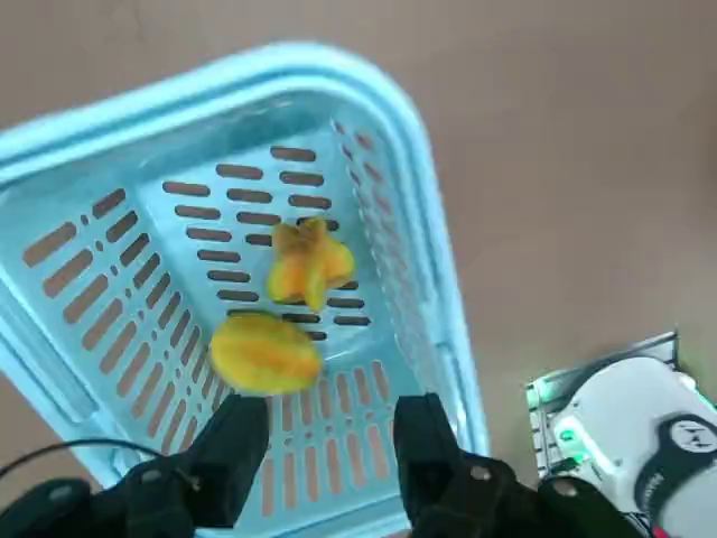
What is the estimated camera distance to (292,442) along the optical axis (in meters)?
0.39

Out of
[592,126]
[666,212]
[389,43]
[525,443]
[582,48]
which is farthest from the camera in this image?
[525,443]

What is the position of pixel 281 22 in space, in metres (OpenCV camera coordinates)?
(-0.060, -0.188, 0.322)

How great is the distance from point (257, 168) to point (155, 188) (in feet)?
0.28

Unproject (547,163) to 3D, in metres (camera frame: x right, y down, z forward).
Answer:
(0.173, -0.103, 0.403)

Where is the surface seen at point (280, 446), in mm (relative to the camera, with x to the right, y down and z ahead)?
(-72, 154, 384)

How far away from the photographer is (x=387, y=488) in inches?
12.90

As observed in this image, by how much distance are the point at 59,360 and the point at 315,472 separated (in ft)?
0.70

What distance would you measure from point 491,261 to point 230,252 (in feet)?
0.84

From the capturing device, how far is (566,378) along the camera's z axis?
0.53 meters

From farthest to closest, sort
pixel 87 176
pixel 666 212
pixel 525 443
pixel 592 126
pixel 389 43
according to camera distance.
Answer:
1. pixel 525 443
2. pixel 666 212
3. pixel 592 126
4. pixel 389 43
5. pixel 87 176

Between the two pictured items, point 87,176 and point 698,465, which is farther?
point 698,465

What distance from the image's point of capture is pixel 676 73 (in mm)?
385

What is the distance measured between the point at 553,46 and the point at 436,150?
127 mm

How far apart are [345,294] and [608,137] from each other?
0.948ft

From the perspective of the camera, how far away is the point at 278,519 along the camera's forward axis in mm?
329

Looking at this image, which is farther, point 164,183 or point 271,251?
point 271,251

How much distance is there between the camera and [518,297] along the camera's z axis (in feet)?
1.53

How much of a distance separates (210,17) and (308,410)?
0.34 meters

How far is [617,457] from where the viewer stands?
1.495ft

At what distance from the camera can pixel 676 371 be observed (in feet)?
1.82

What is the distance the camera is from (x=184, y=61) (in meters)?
0.32

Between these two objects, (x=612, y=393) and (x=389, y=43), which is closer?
(x=389, y=43)
